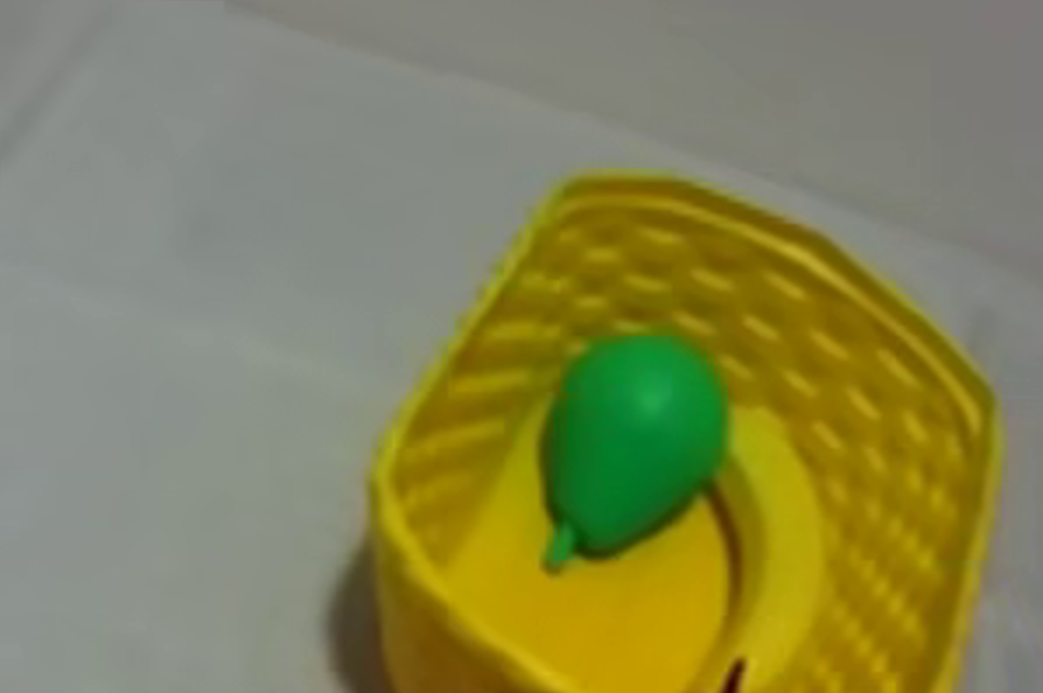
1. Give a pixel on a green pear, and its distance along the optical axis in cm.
[624, 446], 46.7 centimeters
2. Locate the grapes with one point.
I can't find the grapes in this picture.
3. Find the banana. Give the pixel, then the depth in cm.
[764, 544], 48.1 centimeters
